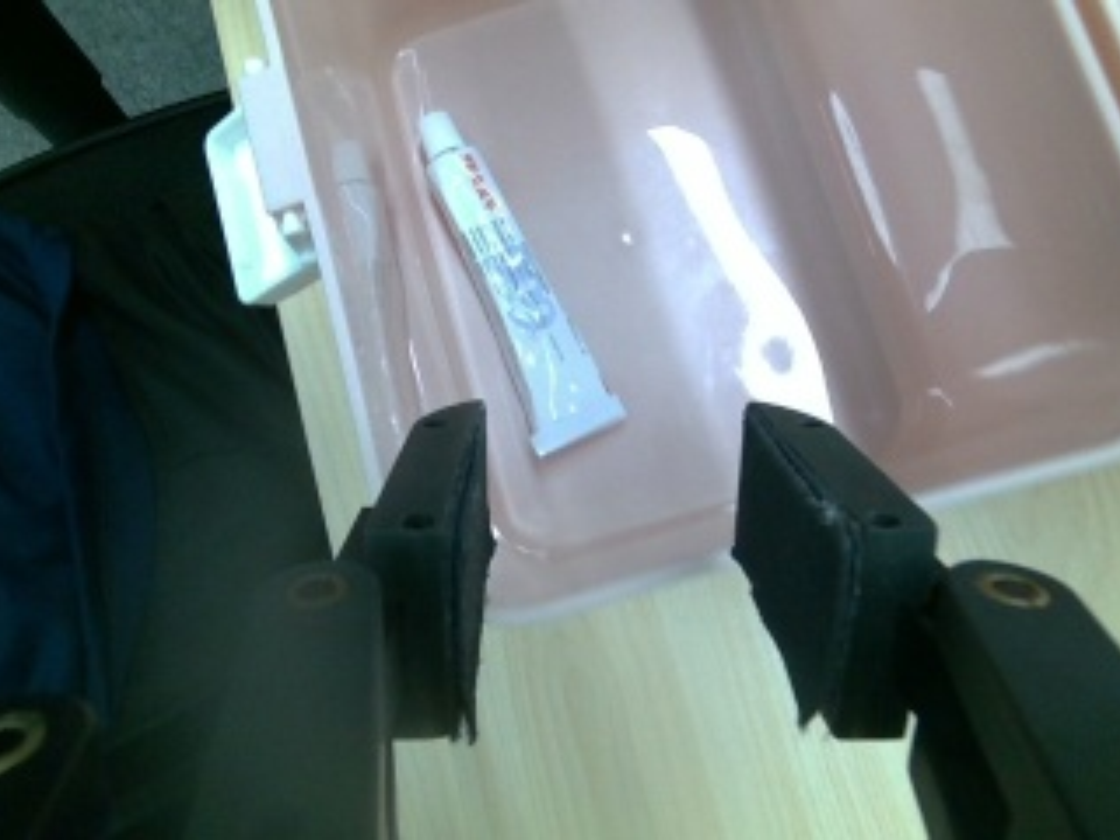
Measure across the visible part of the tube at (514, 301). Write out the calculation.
True size ≈ 12.9 cm
Edge pixels: (424, 121), (584, 440)
Size in the image = sqrt((584 - 424)^2 + (440 - 121)^2) = 357 px
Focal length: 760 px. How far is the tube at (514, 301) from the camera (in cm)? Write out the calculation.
Distance = focal length * true size / size in the image = 760 * 12.9 / 357 = 27.5 cm
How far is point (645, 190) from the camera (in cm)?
28.0
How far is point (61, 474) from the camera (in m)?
0.318
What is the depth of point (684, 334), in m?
0.273
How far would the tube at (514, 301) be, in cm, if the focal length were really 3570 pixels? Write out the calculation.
Distance = focal length * true size / size in the image = 3570 * 12.9 / 357 = 129.0 cm
